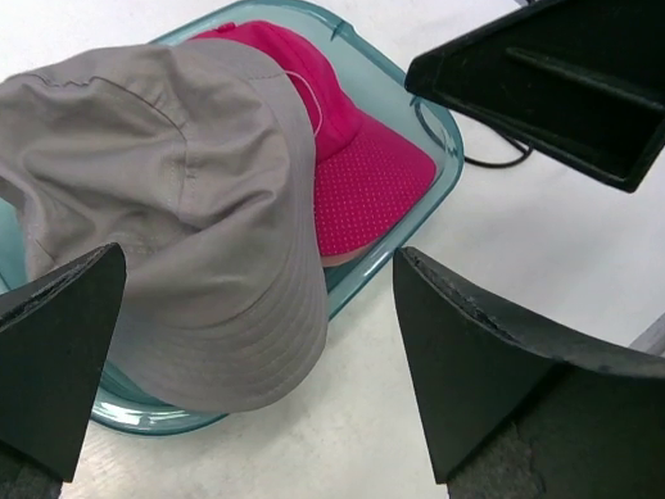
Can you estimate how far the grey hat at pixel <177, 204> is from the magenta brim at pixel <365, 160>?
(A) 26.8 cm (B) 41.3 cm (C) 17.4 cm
(C)
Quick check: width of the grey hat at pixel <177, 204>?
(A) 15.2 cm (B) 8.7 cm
(A)
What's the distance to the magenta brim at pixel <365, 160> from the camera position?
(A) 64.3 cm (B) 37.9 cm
(B)
